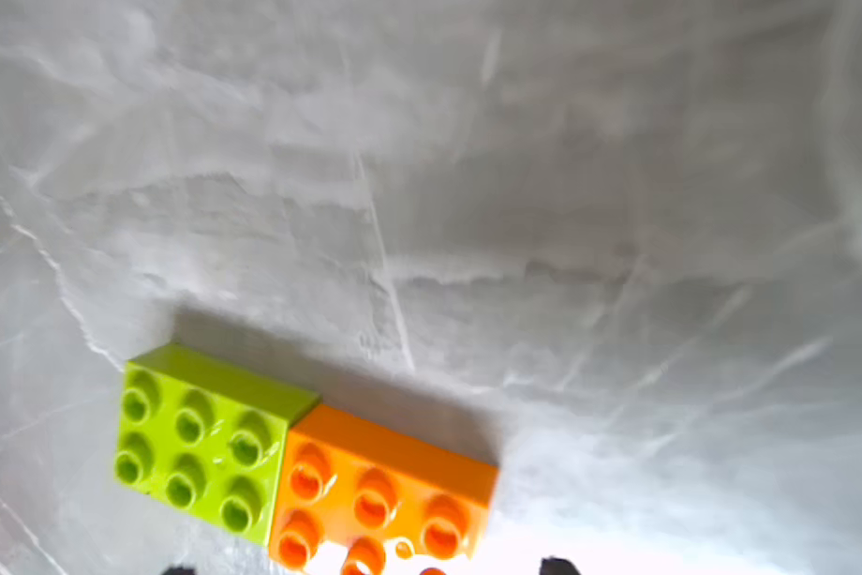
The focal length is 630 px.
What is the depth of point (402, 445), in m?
0.153
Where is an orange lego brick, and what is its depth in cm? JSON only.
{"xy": [381, 514], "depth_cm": 14.2}
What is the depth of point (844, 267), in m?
0.123
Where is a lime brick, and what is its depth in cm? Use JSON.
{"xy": [206, 416], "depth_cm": 15.5}
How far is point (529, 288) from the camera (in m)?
0.145
